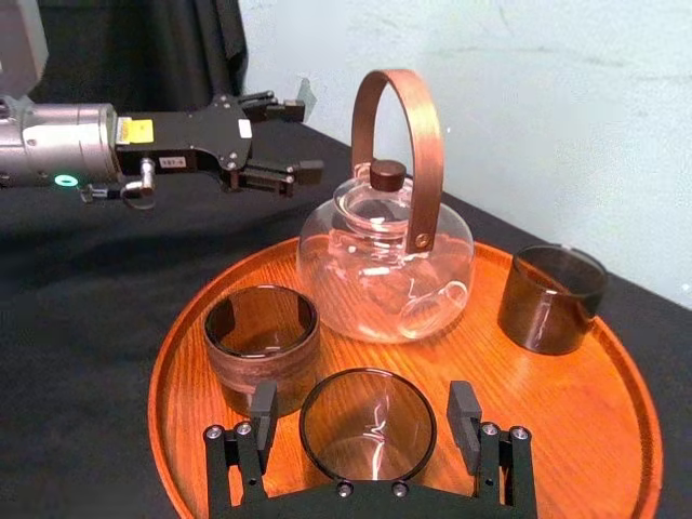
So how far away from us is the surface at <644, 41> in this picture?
34.4 centimeters
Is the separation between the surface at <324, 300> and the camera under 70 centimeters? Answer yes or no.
Yes
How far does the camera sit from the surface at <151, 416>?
25.8 centimeters
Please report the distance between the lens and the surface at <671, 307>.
36.6 centimeters
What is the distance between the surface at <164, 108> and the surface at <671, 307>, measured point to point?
98.4 centimeters
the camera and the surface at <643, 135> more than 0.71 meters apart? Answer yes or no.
No
